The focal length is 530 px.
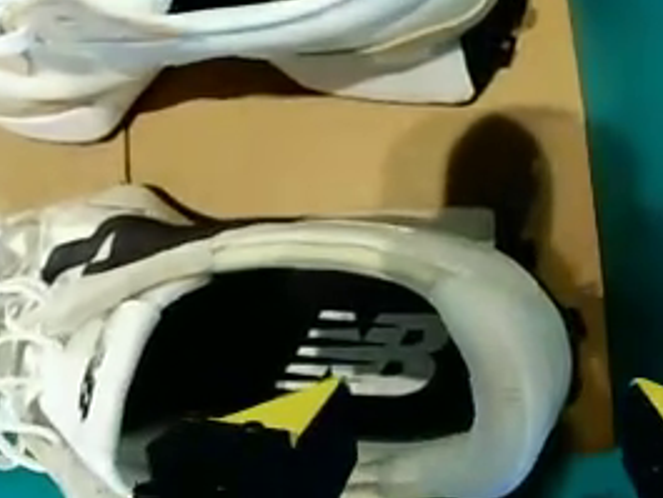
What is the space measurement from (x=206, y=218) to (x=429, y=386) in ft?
0.403

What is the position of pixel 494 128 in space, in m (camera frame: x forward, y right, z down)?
(0.203, 0.065, -0.049)

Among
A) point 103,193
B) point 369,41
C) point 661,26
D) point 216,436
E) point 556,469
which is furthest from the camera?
point 103,193

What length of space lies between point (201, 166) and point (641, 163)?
18.0 centimetres

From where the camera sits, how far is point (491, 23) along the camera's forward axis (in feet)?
0.561

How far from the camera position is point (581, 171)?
197 millimetres

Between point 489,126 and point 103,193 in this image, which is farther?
point 103,193

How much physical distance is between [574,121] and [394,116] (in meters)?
0.076

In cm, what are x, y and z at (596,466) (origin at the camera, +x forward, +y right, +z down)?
(18.6, 10.3, 9.5)

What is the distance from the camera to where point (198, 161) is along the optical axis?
23.1 cm

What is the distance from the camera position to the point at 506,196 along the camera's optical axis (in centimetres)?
20.4

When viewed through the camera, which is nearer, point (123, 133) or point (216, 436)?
point (216, 436)

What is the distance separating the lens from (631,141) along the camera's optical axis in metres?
0.149

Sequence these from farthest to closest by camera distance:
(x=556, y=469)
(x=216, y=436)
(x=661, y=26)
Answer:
1. (x=556, y=469)
2. (x=661, y=26)
3. (x=216, y=436)

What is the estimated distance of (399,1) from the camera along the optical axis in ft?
0.408

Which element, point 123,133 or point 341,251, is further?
point 123,133

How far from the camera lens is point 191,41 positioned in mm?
132

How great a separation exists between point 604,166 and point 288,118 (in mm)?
132

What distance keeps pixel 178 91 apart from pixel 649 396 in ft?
0.726

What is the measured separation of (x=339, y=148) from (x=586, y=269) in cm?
11.5

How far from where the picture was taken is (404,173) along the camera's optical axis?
21.2 cm

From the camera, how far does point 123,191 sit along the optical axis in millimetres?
222

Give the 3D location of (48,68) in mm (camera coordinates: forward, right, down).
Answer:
(171, -111, -61)
